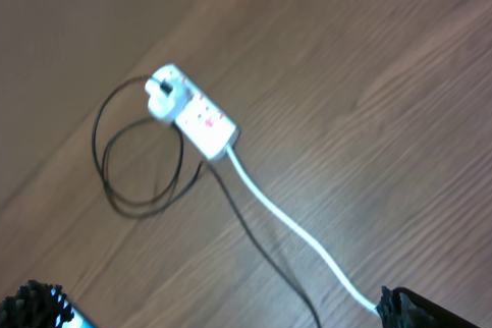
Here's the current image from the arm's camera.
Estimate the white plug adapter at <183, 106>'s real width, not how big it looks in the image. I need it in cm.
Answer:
6.8 cm.
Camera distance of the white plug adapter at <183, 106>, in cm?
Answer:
55.2 cm.
